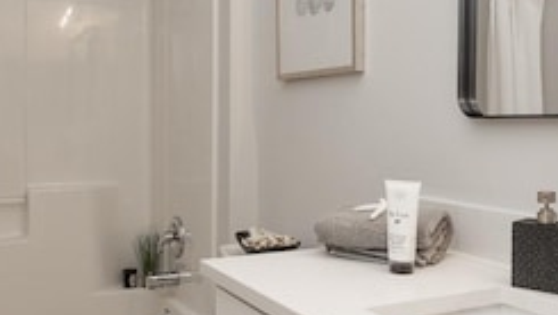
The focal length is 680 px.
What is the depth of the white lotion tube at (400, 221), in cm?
126.1
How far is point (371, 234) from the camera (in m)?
1.37
